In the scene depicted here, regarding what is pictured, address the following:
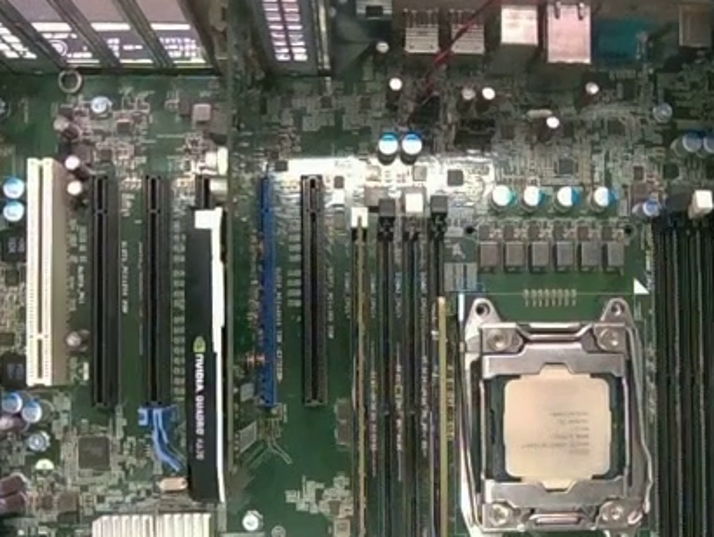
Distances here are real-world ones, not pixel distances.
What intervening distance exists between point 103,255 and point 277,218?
68 millimetres

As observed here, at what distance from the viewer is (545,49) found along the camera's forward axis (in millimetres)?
262

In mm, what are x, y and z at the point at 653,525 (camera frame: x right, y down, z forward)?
(122, 105, 266)

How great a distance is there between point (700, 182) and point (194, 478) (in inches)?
9.07

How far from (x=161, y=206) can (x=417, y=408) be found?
12.8 centimetres

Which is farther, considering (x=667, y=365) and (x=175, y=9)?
(x=667, y=365)

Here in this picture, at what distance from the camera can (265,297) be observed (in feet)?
0.88

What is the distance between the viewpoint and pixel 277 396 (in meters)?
0.27

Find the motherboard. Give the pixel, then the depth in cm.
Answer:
(279, 518), 26.7 cm

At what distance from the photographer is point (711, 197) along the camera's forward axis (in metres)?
0.27

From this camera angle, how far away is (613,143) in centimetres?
28.6

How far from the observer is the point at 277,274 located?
27.9 centimetres

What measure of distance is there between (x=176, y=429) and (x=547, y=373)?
14.7cm

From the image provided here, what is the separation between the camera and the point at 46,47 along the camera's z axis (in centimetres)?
27.0

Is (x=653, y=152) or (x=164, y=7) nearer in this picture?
(x=164, y=7)

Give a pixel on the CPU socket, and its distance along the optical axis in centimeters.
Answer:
(554, 429), 26.4 centimeters

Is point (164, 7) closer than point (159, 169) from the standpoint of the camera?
Yes

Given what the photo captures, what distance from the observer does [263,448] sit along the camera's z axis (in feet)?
0.89

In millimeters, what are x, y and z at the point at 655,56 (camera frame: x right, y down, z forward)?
(124, -87, 286)
